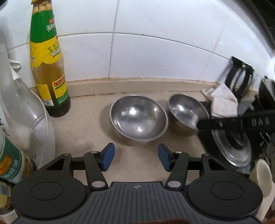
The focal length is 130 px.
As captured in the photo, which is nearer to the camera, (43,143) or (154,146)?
(43,143)

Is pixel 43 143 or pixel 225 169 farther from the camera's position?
pixel 43 143

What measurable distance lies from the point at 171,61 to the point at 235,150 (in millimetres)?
328

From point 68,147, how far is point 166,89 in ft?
1.095

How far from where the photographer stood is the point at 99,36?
23.5 cm

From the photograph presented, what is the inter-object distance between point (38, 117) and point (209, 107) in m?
0.493

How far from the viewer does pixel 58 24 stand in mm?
175

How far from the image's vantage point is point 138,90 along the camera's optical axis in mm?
376

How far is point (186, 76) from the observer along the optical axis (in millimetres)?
409

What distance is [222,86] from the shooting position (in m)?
0.424

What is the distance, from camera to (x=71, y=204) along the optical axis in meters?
0.041

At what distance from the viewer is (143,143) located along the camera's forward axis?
225mm

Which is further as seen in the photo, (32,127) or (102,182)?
(32,127)

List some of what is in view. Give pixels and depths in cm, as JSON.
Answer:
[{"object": "black cooktop", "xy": [204, 143], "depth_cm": 29.8}]

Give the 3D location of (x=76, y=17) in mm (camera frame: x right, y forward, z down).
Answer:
(-124, 181, -200)

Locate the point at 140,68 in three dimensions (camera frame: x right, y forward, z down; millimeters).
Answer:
(11, 338, -131)

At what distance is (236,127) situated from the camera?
0.155 meters

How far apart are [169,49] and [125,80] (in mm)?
149
